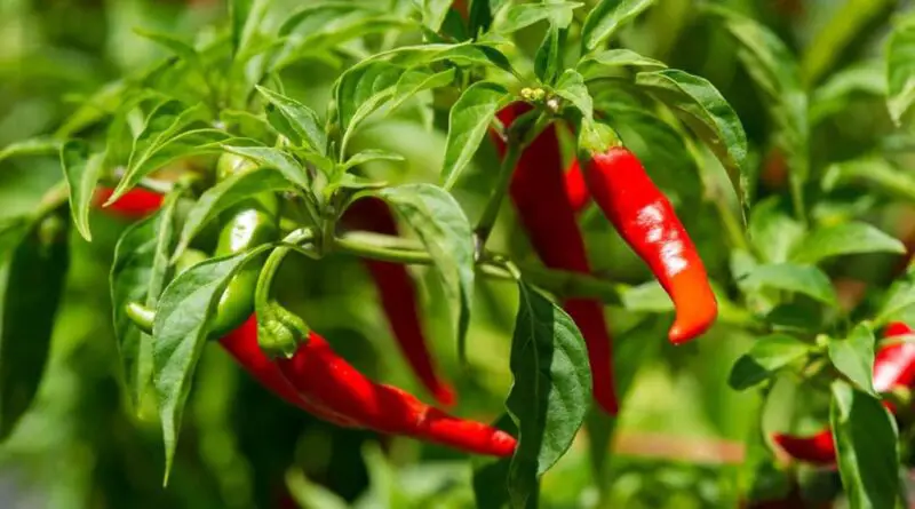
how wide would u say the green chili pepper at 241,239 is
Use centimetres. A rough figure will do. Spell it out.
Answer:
two centimetres
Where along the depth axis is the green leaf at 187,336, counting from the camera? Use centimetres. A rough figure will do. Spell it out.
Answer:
sixty-five centimetres
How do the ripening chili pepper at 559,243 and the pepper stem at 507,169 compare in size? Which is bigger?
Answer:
the ripening chili pepper
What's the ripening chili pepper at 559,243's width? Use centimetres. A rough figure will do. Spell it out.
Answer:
two centimetres
